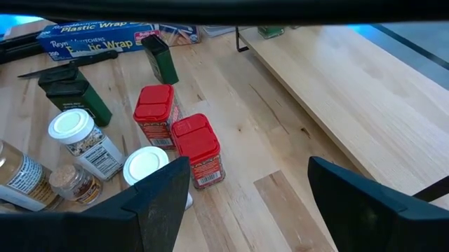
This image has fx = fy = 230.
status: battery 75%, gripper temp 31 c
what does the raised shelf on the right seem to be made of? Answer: the top looks like light wood.
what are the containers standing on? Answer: a wood-look countertop
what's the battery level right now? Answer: 75%
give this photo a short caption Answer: spice containers beside a low wooden shelf
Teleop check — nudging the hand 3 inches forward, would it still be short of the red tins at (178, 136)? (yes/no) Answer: Yes
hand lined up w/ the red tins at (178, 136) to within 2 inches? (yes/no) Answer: No
